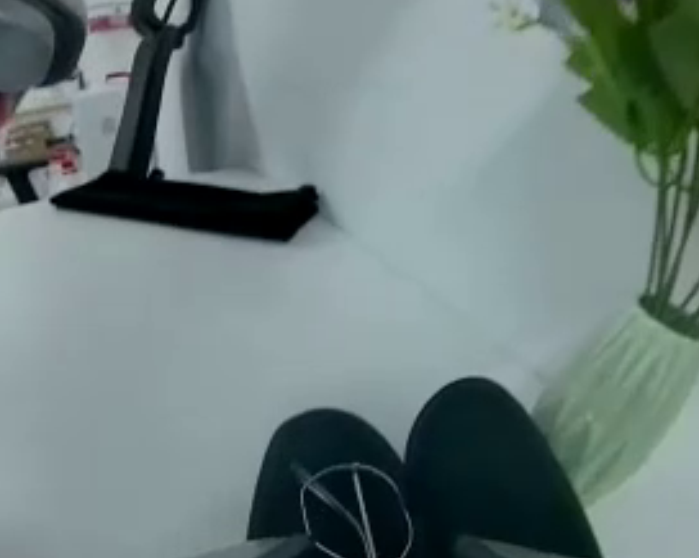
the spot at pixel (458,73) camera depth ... 0.284 m
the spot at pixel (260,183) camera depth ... 0.588 m
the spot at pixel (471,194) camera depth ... 0.301 m
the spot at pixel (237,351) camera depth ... 0.273 m
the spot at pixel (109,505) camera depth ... 0.162 m
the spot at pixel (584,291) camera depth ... 0.233 m
